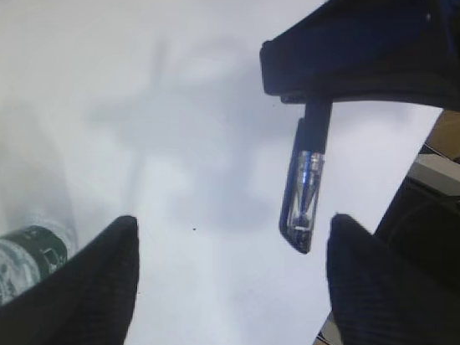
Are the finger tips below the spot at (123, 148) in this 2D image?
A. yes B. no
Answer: A.
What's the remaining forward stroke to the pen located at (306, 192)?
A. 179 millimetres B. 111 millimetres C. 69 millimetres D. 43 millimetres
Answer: D.
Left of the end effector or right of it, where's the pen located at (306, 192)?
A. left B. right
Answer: B.
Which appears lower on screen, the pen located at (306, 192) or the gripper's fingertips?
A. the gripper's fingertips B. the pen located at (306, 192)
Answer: A.
